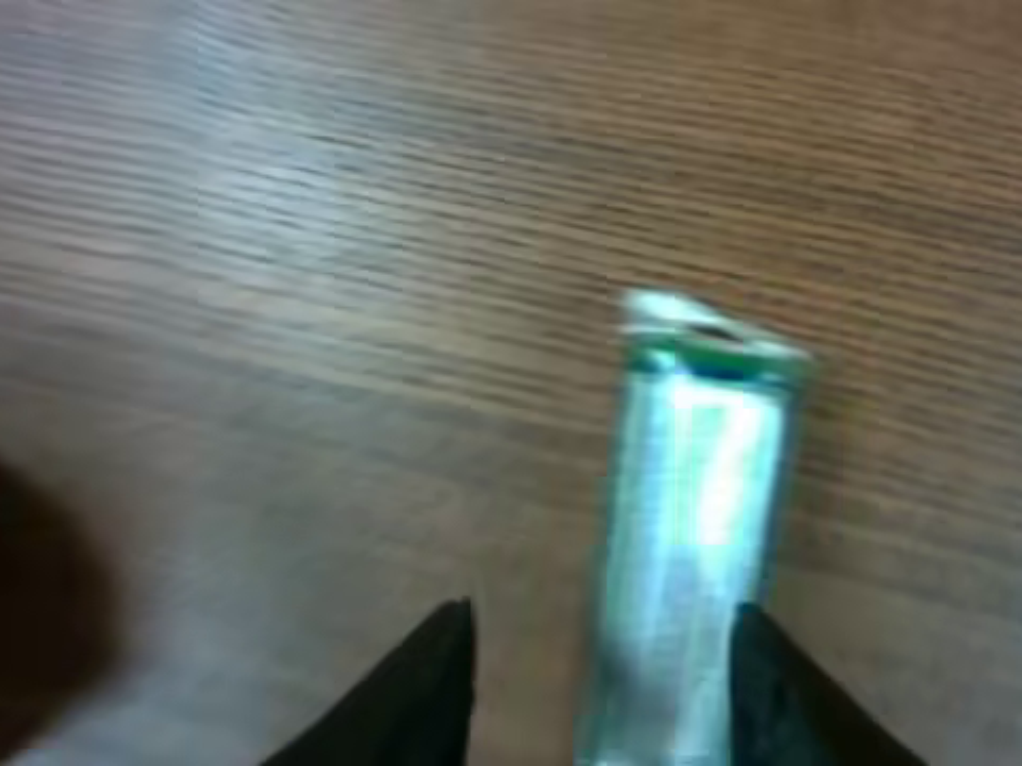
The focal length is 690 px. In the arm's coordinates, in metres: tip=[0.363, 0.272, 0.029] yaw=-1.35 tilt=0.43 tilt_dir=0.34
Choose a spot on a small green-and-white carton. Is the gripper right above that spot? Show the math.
Small green-and-white carton: pixel (697, 535)
Going straight down, the gripper lands at: (610, 562)
Gap right in the image ≈ 0.015 m
Gap up in the image ≈ 0.010 m
Image right, in the arm's axes = (cos(yaw), sin(yaw)) = (cos(-1.35), sin(-1.35)) = (0.219, -0.976)
Image up, in the arm's axes = (-sin(yaw), cos(yaw)) = (0.976, 0.219)
Move = gap right * image right + gap up * image up = 0.015 * (0.219, -0.976) + 0.010 * (0.976, 0.219) = (0.013, -0.012) m
Target = tip + move = (0.363, 0.272) + (0.013, -0.012) = (0.376, 0.260) m
Distance to move = sqrt(0.013^2 + (-0.012)^2) = 0.018 m
Lined up (within 0.02 m)? 0.018 < 0.02, so yes
